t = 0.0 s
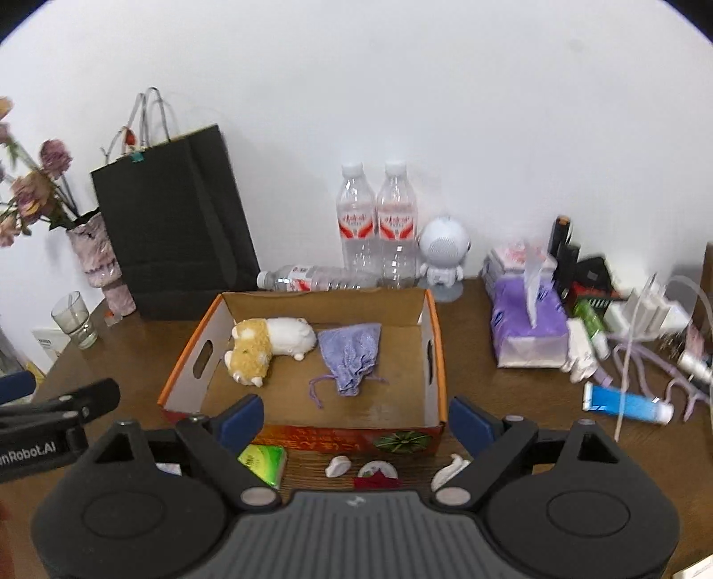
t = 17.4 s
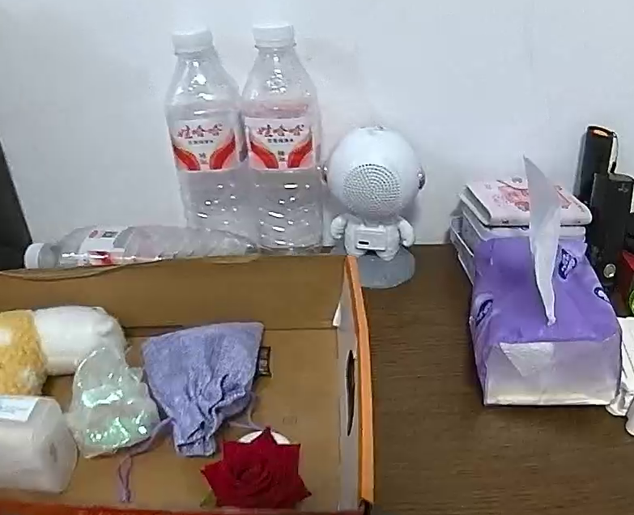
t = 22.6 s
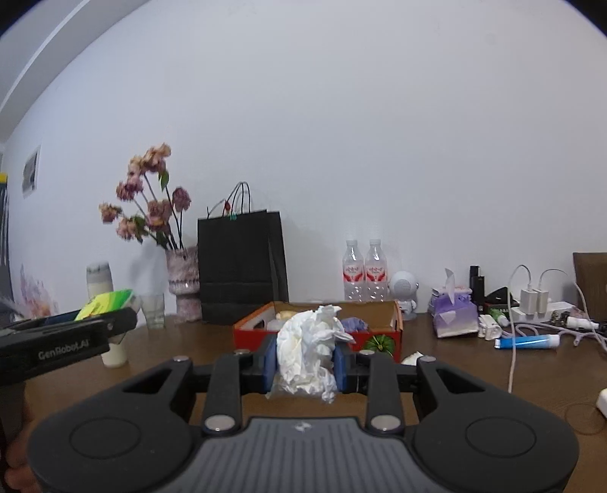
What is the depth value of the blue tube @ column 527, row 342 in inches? 16.8 inches.
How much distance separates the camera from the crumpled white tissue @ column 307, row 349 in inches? 4.8 inches.
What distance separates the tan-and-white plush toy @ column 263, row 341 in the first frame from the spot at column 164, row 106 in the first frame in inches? 18.1 inches.
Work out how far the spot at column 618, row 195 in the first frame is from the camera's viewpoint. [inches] 17.4 inches.
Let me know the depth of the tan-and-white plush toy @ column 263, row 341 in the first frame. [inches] 17.6 inches.
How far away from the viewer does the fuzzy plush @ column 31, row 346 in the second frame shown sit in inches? 16.0 inches.
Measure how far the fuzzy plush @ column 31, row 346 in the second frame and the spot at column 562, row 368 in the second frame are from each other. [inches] 14.8 inches.
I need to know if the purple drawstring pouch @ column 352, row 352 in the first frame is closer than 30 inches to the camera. Yep.
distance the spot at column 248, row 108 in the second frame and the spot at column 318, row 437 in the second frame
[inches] 10.5 inches.
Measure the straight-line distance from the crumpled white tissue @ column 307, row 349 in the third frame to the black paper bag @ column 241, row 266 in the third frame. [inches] 27.4 inches.
